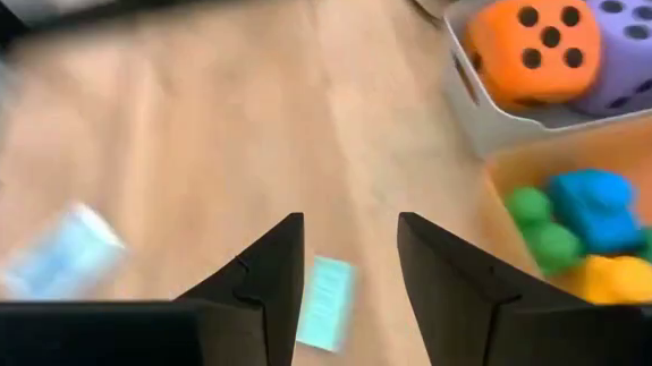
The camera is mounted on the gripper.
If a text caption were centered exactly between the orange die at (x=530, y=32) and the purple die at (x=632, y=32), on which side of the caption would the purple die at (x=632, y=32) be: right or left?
Right
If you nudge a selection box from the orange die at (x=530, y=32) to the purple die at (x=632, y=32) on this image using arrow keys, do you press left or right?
Right
